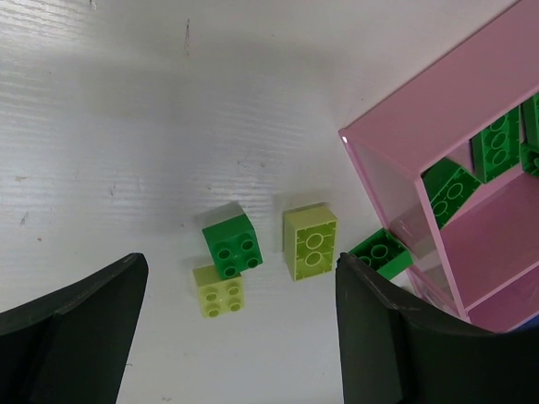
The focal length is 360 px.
Question: To land on the larger green lego located at (496, 145), should the pink container located at (476, 266) move up or down on screen?
Answer: up

Question: Look at the pink container located at (476, 266): is the longer yellow-green brick located at (312, 226) to its left or its right in the photo?
Answer: left

Question: Give the sideways direction in the photo in which the larger green lego located at (496, 145) must be moved to align with the gripper.
Answer: left

